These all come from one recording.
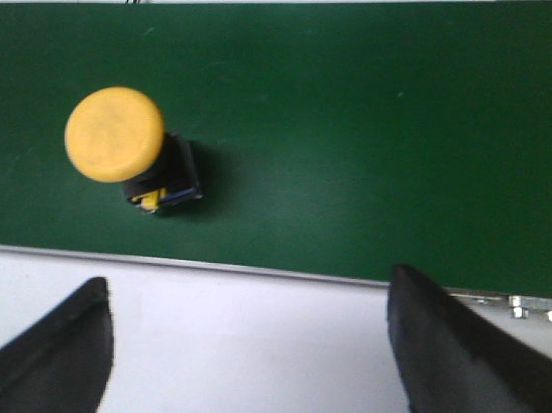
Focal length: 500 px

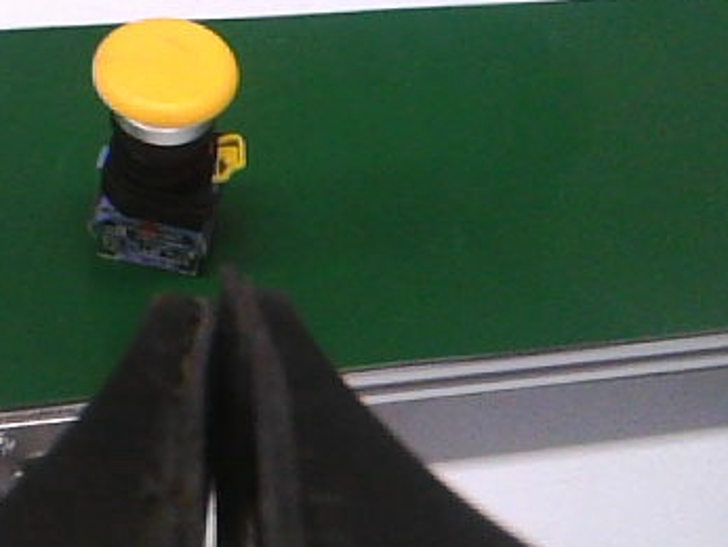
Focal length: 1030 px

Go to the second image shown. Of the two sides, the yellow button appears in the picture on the left.
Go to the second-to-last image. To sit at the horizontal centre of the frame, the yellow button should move right.
